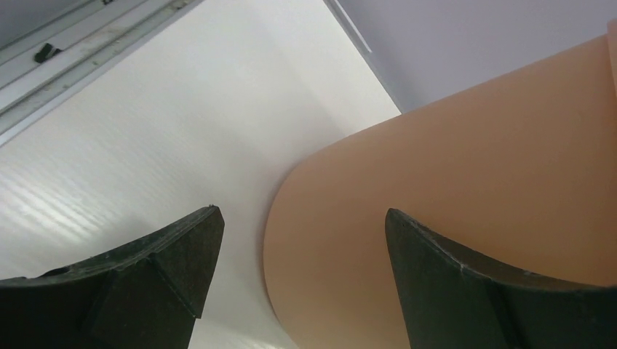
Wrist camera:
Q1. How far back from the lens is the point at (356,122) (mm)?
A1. 378 millimetres.

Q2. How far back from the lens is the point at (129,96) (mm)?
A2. 219 millimetres.

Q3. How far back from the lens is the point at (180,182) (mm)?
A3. 232 millimetres.

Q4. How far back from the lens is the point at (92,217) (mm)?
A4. 194 millimetres.

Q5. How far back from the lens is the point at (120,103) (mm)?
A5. 214 millimetres.

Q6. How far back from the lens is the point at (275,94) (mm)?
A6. 304 millimetres.

